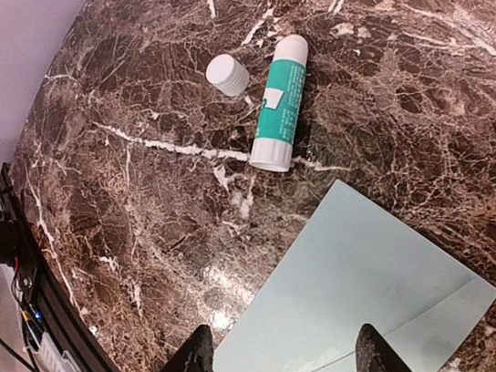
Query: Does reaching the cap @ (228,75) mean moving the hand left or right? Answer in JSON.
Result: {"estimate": "left"}
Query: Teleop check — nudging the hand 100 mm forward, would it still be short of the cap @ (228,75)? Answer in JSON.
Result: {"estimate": true}
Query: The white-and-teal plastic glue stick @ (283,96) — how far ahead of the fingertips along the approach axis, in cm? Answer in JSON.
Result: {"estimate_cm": 11.8}
